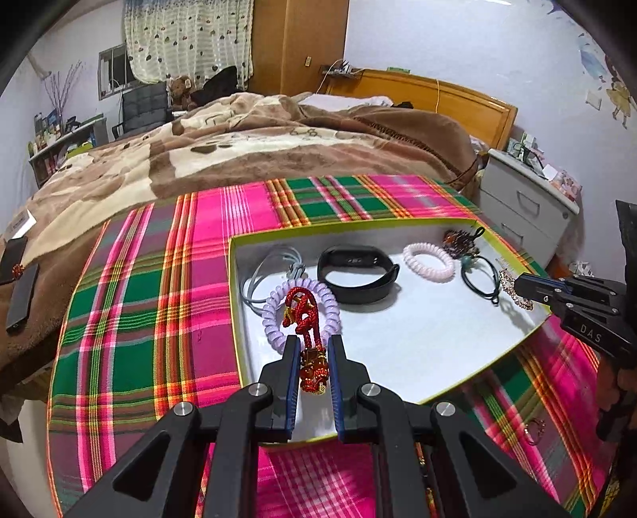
What's the z-distance of point column 346, row 371 from the camera? Give it in metres. Return JSON.

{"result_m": 0.086}

How much farther away does point column 293, row 171 sit than point column 416, row 300? Give it in metres. Return JSON.

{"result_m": 0.340}

Report the depth value at point column 264, row 265. Give it in metres. Return JSON.

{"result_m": 0.199}

